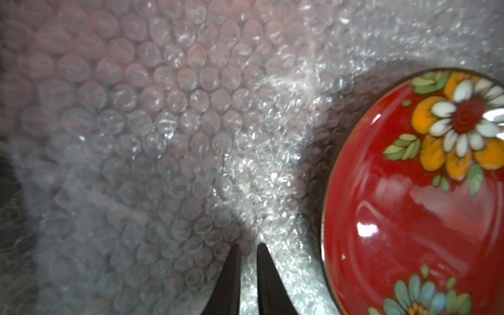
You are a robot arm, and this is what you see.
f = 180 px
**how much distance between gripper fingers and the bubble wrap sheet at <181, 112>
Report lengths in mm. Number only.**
78

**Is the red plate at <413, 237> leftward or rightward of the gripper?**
right

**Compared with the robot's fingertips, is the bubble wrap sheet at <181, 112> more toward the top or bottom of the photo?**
top

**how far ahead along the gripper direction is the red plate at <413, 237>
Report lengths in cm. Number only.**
2.0

